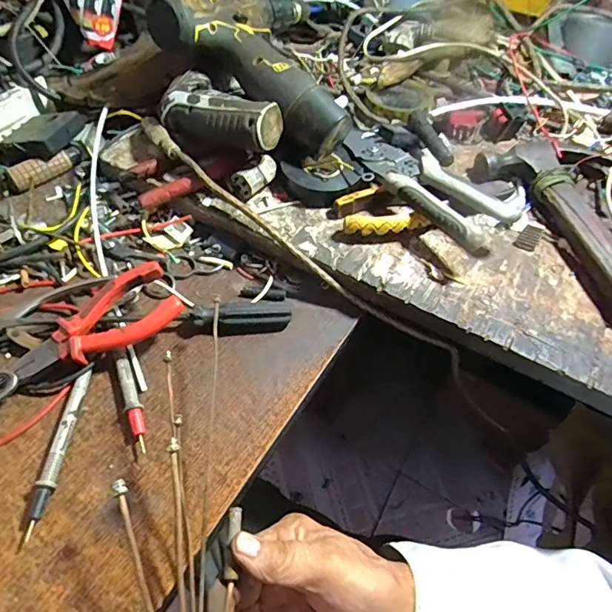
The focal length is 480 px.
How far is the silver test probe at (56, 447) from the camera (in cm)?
31.1
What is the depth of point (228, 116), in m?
0.40
